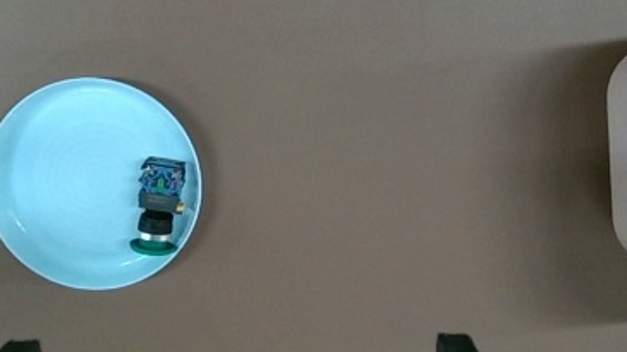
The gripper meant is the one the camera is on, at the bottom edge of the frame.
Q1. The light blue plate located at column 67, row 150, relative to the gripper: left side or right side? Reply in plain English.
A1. To grasp the light blue plate located at column 67, row 150, the jaws have to slide left.

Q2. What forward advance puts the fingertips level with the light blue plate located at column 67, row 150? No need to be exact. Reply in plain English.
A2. The remaining forward travel before the fingers are even with the light blue plate located at column 67, row 150 is 41cm.

